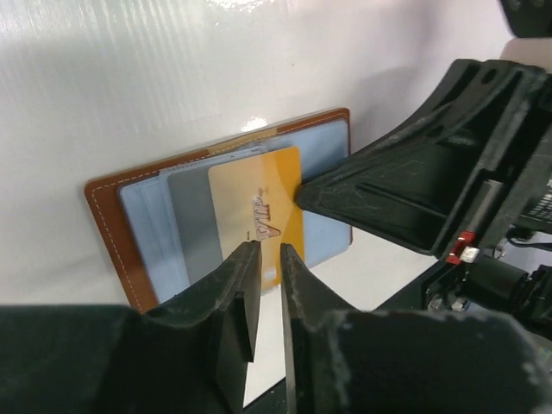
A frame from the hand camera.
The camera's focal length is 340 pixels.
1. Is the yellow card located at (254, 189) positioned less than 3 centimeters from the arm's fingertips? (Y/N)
N
